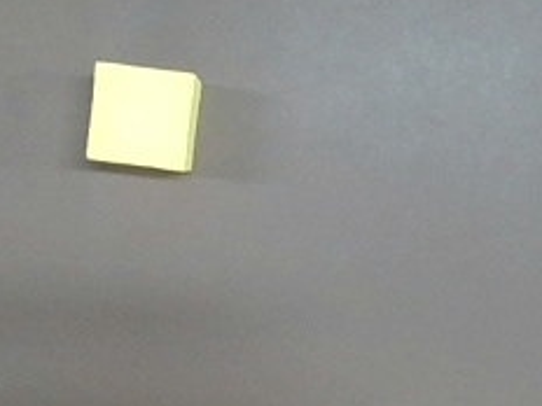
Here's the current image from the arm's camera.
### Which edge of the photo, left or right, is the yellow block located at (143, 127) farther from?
right

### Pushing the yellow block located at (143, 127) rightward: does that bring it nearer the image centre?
yes

